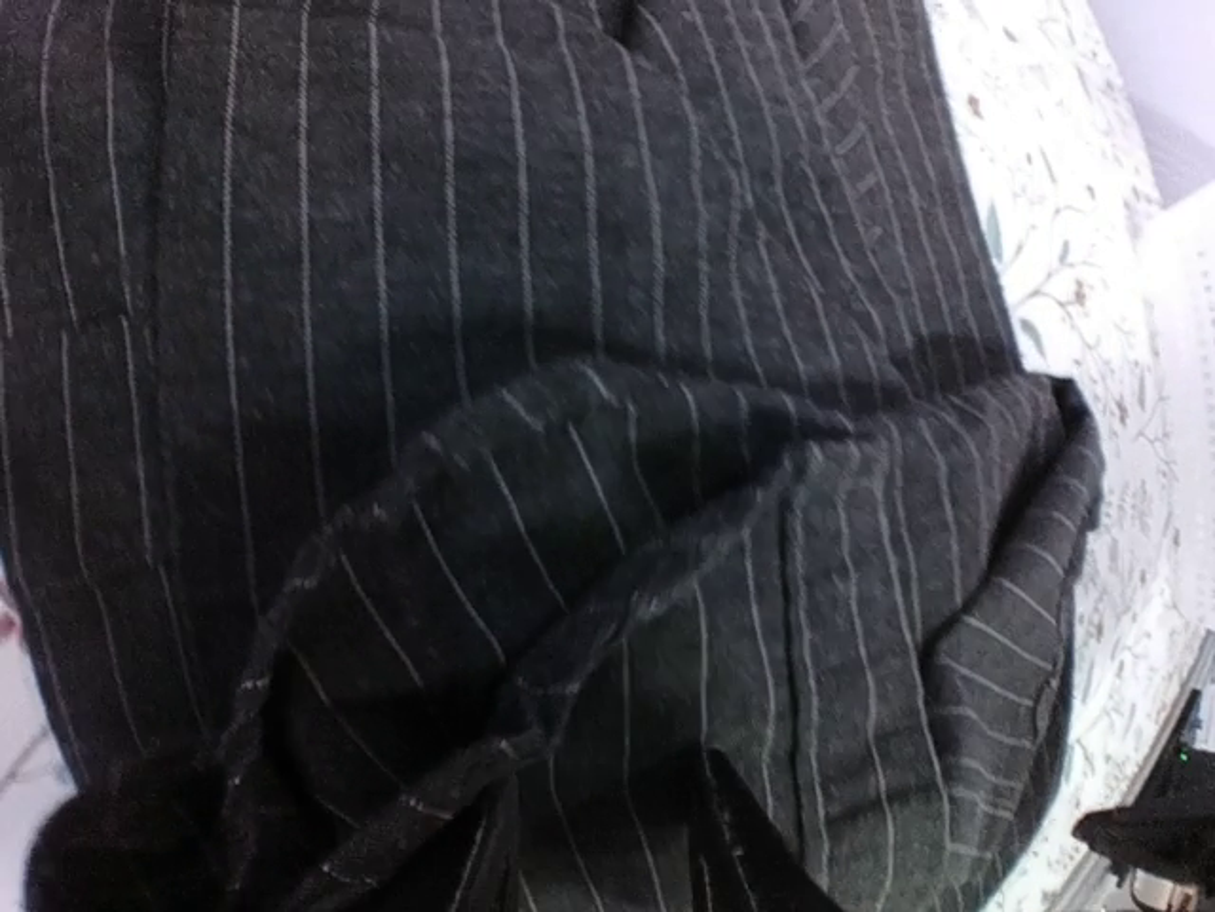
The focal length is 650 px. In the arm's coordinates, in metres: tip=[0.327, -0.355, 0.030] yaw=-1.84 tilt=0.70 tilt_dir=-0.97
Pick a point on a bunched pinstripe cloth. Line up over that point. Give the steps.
Bunched pinstripe cloth: at (568, 475)
Spot straight below the gripper: (599, 771)
Gap right in the image ≈ -0.005 m
Gap up in the image ≈ 0.047 m
Image right, in the arm's axes = (cos(yaw), sin(yaw)) = (cos(-1.84), sin(-1.84)) = (-0.266, -0.964)
Image up, in the arm's axes = (-sin(yaw), cos(yaw)) = (0.964, -0.266)
Move = gap right × image right + gap up × image up = -0.005 × (-0.266, -0.964) + 0.047 × (0.964, -0.266) = (0.047, -0.008) m
Target = tip + move = (0.327, -0.355) + (0.047, -0.008) = (0.374, -0.363) m
Length of the move = √(0.047² + (-0.008)²) = 0.048 m
Lined up before the move (within 0.02 m)? 0.048 ≥ 0.02, so no
